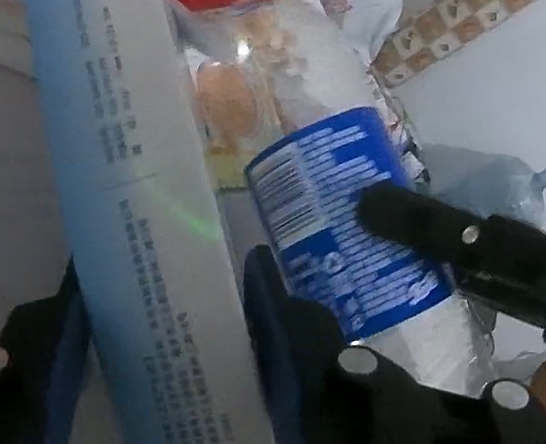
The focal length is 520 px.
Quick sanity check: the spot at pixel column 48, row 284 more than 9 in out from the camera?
no
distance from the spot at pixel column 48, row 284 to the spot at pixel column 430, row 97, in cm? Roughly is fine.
180 cm
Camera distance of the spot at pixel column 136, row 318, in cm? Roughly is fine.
10 cm
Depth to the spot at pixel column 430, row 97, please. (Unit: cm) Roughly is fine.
178 cm
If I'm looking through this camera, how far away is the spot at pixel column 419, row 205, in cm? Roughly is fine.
17 cm
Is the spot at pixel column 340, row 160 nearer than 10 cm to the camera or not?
no
